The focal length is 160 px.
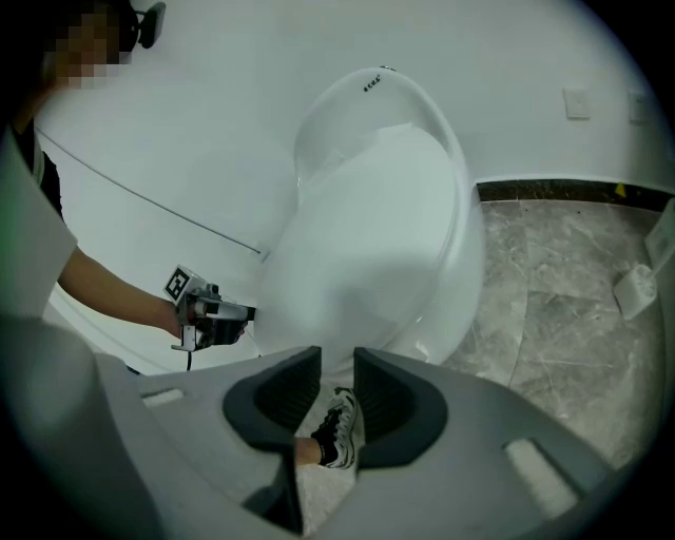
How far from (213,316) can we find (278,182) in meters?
0.903

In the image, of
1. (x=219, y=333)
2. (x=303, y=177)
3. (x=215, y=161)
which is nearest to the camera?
(x=219, y=333)

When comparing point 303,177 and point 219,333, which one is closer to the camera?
point 219,333

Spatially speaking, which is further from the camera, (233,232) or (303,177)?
(233,232)

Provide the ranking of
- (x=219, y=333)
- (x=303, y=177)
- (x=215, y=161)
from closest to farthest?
(x=219, y=333) < (x=303, y=177) < (x=215, y=161)

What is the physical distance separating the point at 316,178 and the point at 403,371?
0.505 metres

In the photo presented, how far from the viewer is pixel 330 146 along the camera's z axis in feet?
1.227

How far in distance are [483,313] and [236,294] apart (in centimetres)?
107.1

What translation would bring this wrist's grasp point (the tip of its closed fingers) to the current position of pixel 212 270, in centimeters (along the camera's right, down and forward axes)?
(-65.1, -5.1, 60.2)

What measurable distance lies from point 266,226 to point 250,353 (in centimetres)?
77.1

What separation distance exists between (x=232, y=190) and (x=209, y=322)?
2.607 ft

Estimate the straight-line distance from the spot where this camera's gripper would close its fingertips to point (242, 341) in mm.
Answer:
966

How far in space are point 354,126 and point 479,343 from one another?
25.62 inches

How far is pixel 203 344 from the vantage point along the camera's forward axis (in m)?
0.232

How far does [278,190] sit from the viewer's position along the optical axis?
0.883 m

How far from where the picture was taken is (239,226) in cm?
77.6

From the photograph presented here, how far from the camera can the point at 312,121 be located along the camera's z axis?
1.107 feet

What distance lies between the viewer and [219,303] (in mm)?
240

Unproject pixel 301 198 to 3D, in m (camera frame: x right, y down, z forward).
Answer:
(-0.118, -0.225, 0.471)

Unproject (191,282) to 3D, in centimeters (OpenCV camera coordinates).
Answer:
(-27.5, 2.2, 23.6)

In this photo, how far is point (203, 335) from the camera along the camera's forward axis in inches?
9.20

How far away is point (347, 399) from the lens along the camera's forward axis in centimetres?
44.3

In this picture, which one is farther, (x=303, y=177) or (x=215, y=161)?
(x=215, y=161)

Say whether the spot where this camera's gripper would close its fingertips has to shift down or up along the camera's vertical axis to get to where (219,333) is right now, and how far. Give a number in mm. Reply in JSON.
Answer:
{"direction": "down", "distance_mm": 69}

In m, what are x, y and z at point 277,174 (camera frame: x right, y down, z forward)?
(-0.374, -0.589, 0.865)

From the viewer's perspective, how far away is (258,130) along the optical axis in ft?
2.212
